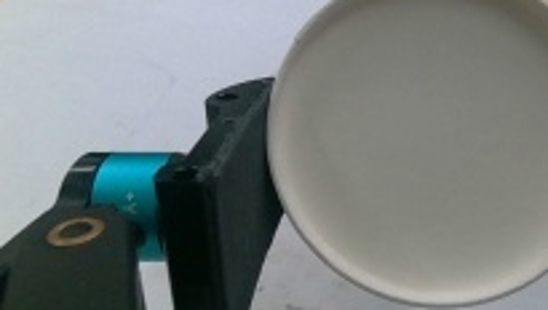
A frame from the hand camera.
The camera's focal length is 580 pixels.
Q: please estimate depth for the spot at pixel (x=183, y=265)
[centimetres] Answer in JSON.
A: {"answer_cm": 7.7}
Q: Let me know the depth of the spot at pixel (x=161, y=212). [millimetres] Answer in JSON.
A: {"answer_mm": 76}
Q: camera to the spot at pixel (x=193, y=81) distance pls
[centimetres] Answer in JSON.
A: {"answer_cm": 44.0}
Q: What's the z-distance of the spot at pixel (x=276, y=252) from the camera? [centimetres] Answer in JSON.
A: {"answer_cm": 30.9}
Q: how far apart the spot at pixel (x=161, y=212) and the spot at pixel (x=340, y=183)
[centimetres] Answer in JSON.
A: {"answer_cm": 2.7}
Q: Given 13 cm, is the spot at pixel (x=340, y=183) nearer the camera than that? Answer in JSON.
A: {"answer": true}
